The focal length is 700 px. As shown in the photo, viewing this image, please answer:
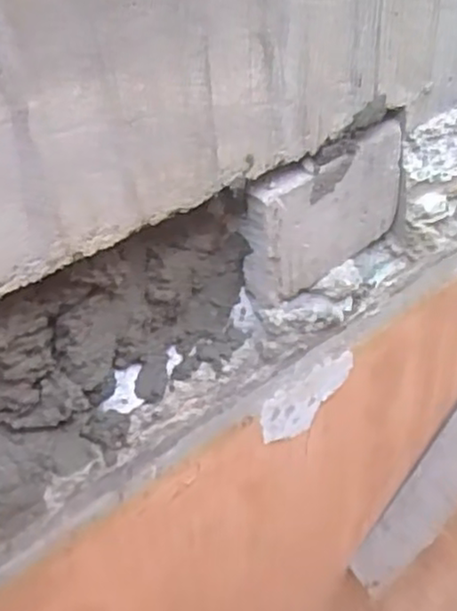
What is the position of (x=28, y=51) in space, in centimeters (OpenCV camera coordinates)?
(-16.4, -20.9, 57.6)

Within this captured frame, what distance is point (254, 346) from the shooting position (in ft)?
3.295

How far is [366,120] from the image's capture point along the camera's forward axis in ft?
2.912

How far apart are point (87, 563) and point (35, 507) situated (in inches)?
6.75

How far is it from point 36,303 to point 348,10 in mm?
477

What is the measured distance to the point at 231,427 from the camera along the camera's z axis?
41.12 inches

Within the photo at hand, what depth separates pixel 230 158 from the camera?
0.771m

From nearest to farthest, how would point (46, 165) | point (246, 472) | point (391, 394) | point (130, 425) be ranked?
point (46, 165), point (130, 425), point (246, 472), point (391, 394)

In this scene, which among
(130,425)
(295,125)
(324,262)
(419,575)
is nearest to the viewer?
(419,575)

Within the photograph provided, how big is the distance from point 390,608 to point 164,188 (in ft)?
1.459

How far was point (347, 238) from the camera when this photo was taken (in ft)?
3.312

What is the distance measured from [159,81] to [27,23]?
144 mm

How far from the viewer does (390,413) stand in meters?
1.436

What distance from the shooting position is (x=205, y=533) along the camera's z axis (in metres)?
1.146

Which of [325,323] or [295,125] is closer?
[295,125]

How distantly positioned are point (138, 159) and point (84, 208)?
0.072 m

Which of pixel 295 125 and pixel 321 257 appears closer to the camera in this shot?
pixel 295 125

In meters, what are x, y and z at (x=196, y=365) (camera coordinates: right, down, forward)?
(-0.039, 0.077, 0.959)

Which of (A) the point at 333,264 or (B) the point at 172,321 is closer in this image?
(B) the point at 172,321

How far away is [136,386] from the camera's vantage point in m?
0.907

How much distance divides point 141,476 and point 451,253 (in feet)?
2.094

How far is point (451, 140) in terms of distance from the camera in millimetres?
1043

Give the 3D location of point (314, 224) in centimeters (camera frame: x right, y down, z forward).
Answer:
(11.7, -11.1, 94.3)
